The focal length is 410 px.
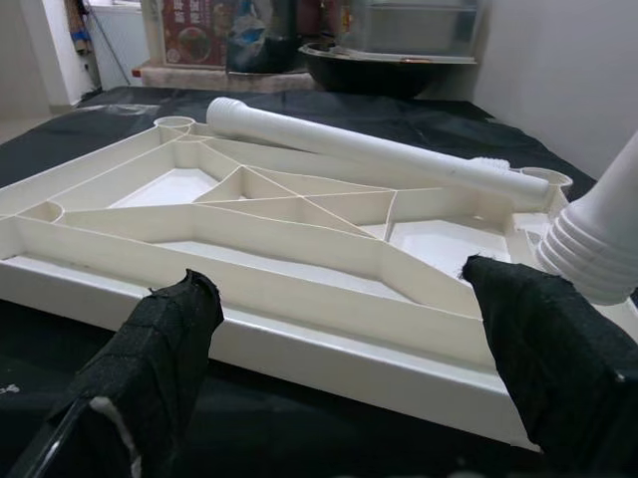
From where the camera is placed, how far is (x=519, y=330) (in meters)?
0.081

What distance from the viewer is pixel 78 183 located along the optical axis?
39.3 cm

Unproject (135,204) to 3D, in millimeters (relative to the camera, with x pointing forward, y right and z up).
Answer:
(399, -185, 33)

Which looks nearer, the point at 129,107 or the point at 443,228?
the point at 443,228

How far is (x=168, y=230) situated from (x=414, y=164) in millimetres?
247

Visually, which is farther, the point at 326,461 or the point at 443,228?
the point at 443,228

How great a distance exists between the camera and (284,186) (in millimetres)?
422

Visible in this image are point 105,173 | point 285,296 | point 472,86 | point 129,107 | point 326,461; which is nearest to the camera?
point 326,461

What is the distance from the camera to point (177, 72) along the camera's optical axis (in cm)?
108.6

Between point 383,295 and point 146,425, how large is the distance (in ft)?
0.807

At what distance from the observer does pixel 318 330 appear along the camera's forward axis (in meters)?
0.257

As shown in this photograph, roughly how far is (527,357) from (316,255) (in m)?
0.252

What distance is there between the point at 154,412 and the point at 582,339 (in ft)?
0.236

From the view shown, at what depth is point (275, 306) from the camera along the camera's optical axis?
10.47 inches

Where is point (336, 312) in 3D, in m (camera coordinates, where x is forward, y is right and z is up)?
(0.255, 0.008, -0.047)

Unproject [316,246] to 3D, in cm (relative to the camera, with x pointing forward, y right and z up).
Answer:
(32.4, -0.5, -0.7)

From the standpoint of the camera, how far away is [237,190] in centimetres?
42.0

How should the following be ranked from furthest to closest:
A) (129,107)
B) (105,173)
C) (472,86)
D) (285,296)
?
(472,86) > (129,107) > (105,173) > (285,296)

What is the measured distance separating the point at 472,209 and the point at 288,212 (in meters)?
0.194

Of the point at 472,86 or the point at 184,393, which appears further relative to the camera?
the point at 472,86

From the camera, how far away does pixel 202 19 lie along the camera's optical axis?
1.060 metres

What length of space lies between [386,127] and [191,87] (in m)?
0.631

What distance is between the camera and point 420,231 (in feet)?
1.295
